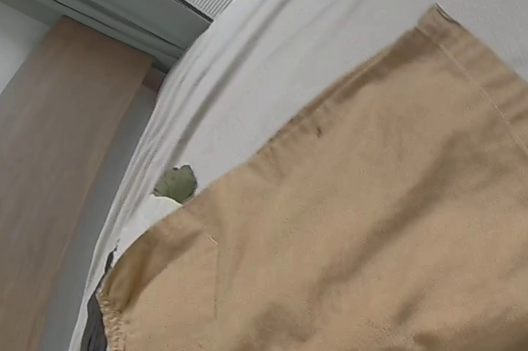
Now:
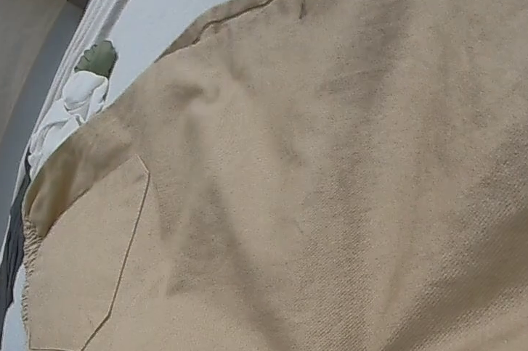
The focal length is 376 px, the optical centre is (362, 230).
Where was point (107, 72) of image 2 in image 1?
[186, 201]
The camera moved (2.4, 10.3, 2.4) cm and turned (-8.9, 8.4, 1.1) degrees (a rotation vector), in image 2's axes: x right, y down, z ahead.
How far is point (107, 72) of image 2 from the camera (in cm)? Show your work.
Same point in image 1: (186, 201)
Lens distortion: too large to triangulate
Estimated depth ≈ 42.3 cm
